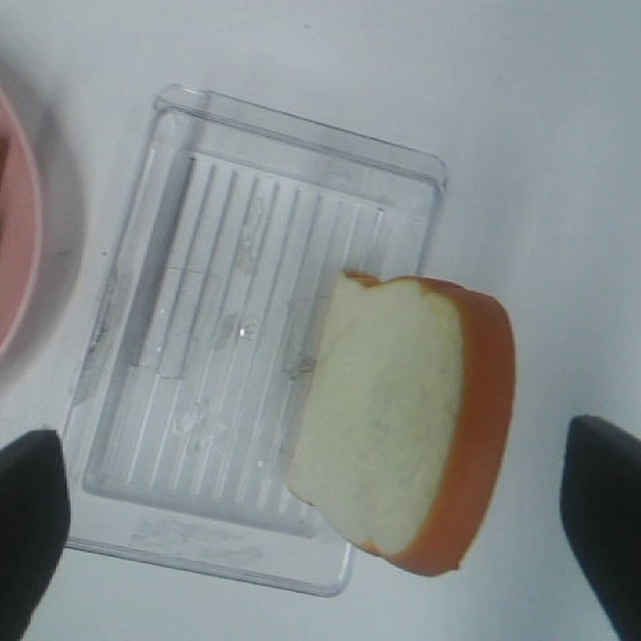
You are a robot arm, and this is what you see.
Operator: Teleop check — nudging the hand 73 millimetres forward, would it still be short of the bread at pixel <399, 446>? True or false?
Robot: true
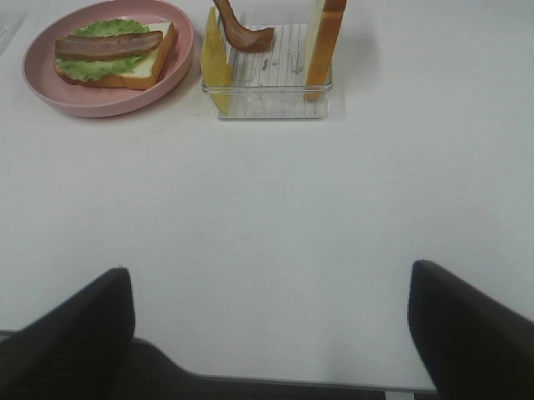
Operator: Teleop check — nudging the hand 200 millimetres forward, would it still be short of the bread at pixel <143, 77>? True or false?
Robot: true
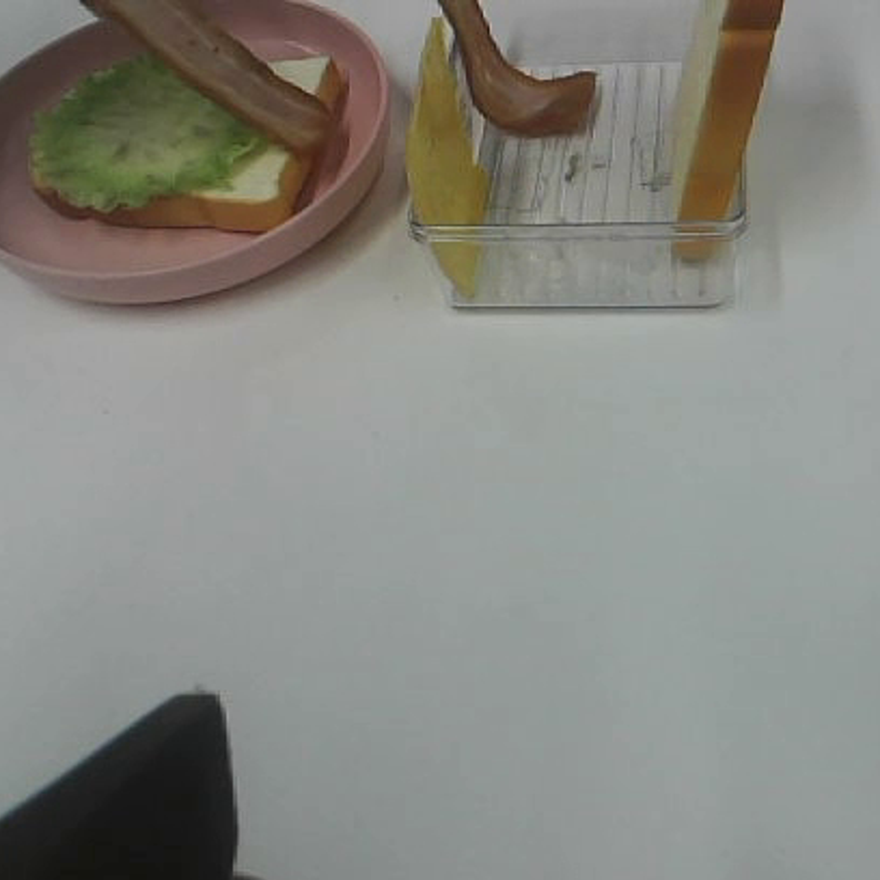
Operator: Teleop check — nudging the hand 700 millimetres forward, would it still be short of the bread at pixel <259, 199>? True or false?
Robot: false
